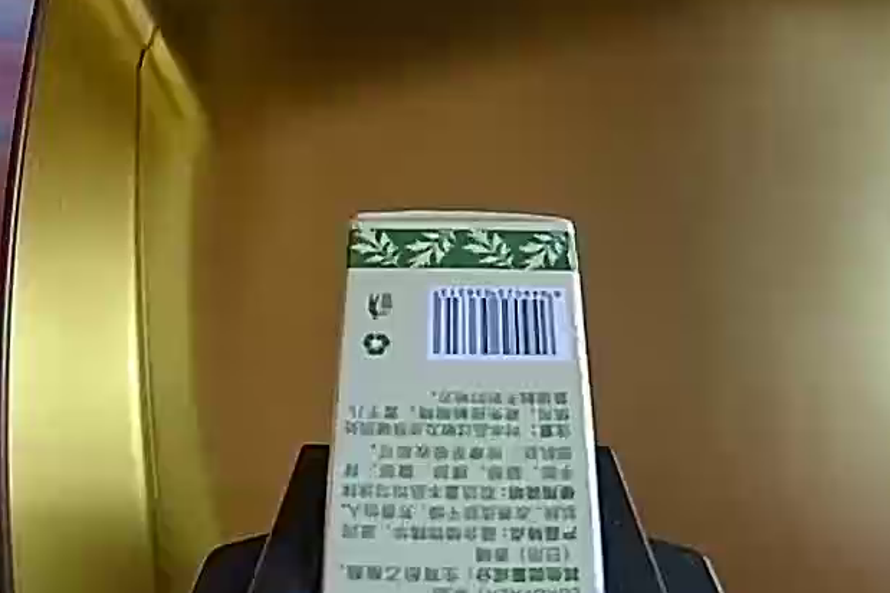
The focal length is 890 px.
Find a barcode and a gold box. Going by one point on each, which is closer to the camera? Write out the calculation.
Barcode: at (495, 326), depth ≈ 10.3 cm
Gold box: at (834, 239), depth ≈ 16.6 cm
Compare the depths: 10.3 < 16.6
Closer: barcode
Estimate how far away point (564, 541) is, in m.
0.09
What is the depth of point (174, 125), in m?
0.18
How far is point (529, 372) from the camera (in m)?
0.10
